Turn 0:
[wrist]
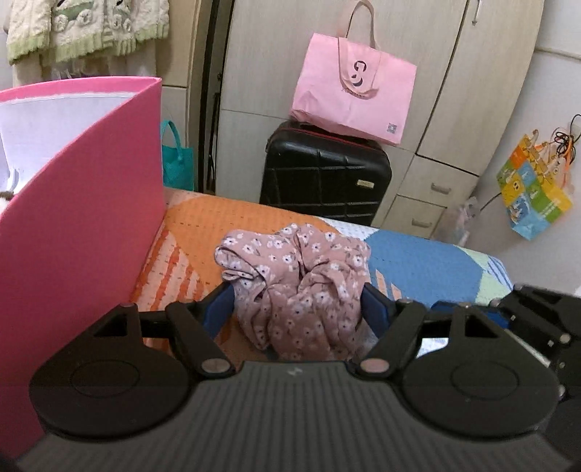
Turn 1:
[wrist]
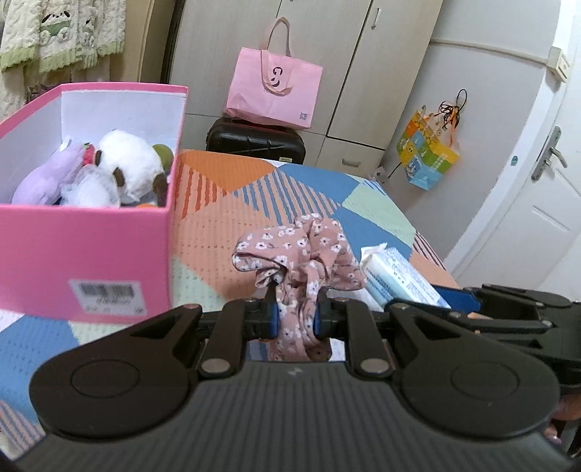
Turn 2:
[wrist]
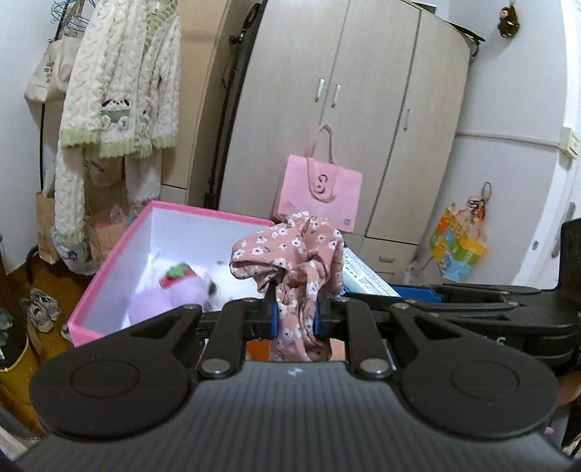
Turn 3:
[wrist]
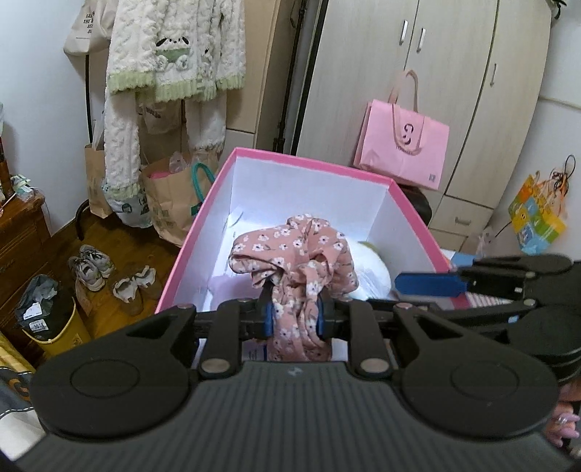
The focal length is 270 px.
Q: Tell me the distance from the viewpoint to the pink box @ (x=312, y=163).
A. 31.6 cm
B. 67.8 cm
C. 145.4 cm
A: A. 31.6 cm
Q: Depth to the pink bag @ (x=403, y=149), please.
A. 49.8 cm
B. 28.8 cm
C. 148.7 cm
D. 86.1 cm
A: D. 86.1 cm
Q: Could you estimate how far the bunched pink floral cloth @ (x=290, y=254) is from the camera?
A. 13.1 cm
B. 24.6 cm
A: A. 13.1 cm
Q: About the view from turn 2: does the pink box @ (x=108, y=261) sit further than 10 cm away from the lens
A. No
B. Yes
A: B. Yes
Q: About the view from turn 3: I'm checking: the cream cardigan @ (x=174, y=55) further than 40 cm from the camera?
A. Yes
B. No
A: A. Yes
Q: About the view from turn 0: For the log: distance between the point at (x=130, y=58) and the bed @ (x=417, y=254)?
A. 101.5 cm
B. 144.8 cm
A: A. 101.5 cm
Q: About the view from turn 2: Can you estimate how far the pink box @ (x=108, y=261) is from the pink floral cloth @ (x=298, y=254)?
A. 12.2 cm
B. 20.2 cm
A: B. 20.2 cm
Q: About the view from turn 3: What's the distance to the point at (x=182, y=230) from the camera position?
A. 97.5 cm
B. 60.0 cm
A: A. 97.5 cm
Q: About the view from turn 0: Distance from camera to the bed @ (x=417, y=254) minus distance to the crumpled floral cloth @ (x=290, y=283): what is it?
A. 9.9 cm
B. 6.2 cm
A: A. 9.9 cm
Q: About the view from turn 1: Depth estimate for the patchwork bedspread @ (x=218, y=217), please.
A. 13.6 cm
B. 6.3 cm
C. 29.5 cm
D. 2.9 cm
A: C. 29.5 cm
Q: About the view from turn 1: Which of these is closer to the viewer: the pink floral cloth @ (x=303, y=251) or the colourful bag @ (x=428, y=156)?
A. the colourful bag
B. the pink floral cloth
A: B. the pink floral cloth
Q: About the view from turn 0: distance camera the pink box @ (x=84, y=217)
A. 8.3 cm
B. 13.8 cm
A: A. 8.3 cm
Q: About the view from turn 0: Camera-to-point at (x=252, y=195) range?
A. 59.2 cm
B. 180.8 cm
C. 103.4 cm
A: C. 103.4 cm
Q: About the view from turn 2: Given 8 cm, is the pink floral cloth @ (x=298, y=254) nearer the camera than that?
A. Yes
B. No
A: B. No
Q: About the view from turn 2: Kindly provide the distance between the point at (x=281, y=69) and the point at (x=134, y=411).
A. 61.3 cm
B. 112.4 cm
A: B. 112.4 cm
